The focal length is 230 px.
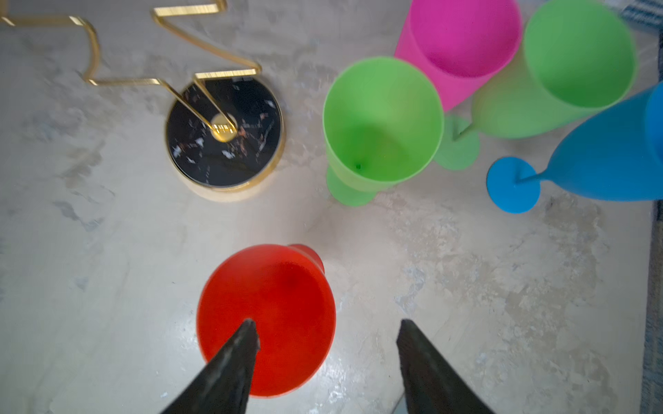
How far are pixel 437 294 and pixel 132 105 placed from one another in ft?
1.589

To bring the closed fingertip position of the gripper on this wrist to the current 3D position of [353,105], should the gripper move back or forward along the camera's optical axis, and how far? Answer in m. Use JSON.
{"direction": "forward", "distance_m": 0.099}

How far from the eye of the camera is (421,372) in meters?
0.074

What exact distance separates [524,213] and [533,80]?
223mm

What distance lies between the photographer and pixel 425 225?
316 millimetres

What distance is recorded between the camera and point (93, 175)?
31.6 centimetres

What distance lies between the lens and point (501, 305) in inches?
12.02

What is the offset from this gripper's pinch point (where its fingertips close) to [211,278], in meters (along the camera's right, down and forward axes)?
(-0.069, -0.008, 0.047)

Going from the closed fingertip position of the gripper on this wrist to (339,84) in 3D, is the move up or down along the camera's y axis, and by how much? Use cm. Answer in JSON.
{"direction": "up", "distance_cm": 12.9}

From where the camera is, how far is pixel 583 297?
309mm

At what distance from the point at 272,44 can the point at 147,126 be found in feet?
0.683

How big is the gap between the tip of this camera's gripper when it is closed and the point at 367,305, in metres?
0.225

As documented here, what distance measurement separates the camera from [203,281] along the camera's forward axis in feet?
0.988

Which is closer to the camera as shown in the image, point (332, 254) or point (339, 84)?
point (339, 84)

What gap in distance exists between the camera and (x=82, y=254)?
11.90 inches

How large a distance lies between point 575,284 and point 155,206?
0.570m

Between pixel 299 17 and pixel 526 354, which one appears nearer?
pixel 526 354

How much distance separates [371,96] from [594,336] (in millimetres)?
411

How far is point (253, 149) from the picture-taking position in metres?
0.304

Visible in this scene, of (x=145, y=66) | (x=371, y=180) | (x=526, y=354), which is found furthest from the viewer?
(x=145, y=66)

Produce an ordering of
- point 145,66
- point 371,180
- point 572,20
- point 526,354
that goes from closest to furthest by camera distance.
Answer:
1. point 371,180
2. point 572,20
3. point 526,354
4. point 145,66

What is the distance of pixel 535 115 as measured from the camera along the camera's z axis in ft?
0.590

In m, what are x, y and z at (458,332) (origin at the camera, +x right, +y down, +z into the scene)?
(0.168, 0.154, 0.300)

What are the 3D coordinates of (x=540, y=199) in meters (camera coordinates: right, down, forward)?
(0.297, -0.007, 0.325)

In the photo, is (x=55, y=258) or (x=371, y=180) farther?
(x=55, y=258)

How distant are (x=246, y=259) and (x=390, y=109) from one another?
0.162m

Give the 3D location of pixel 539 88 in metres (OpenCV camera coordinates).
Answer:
(0.149, -0.076, 0.164)
